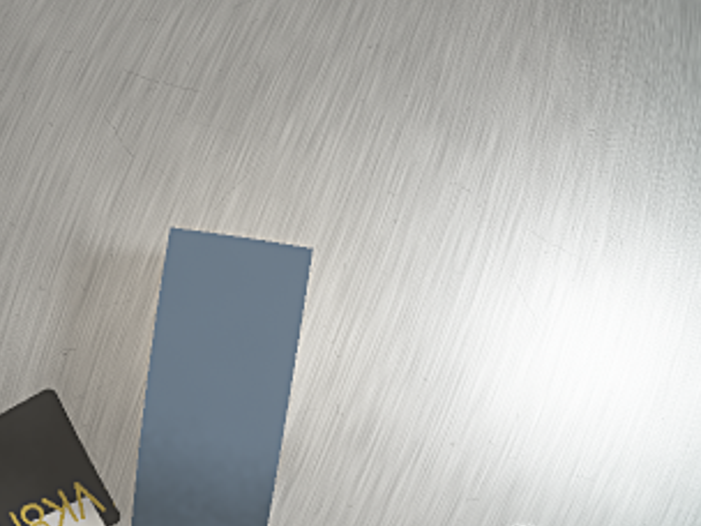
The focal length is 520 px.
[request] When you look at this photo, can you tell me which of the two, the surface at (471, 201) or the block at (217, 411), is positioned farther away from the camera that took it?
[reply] The surface at (471, 201) is farther.
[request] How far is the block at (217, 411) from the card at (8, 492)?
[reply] 0.106m
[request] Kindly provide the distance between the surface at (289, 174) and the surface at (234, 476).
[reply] Looks like 0.102m.
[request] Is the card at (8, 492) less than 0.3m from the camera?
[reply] Yes
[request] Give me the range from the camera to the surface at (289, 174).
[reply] It's roughly 0.174m from the lens.
